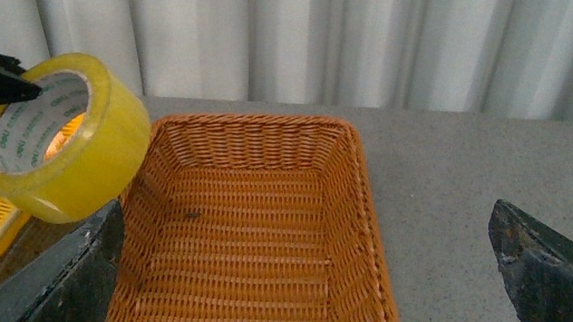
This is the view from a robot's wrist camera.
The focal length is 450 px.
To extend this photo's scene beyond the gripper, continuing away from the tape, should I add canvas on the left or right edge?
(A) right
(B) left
A
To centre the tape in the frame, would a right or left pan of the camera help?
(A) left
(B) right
A
